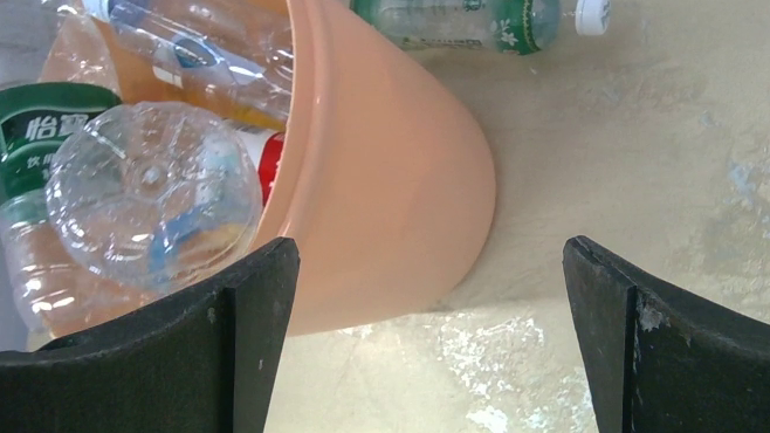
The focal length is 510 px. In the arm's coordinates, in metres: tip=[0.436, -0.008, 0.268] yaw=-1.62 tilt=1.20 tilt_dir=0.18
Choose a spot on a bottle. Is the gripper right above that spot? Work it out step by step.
Bottle: at (503, 9)
Spot straight below the gripper: (614, 285)
Gap right in the image ≈ -0.034 m
Gap up in the image ≈ 0.175 m
Image right, in the arm's axes = (cos(yaw), sin(yaw)) = (cos(-1.62), sin(-1.62)) = (-0.049, -0.999)
Image up, in the arm's axes = (-sin(yaw), cos(yaw)) = (0.999, -0.049)
Move = gap right × image right + gap up × image up = -0.034 × (-0.049, -0.999) + 0.175 × (0.999, -0.049) = (0.176, 0.025) m
Goal = tip + move = (0.436, -0.008) + (0.176, 0.025) = (0.612, 0.017) m
Length of the move = √(0.176² + 0.025²) = 0.178 m
Lined up (within 0.02 m)? 0.178 ≥ 0.02, so no
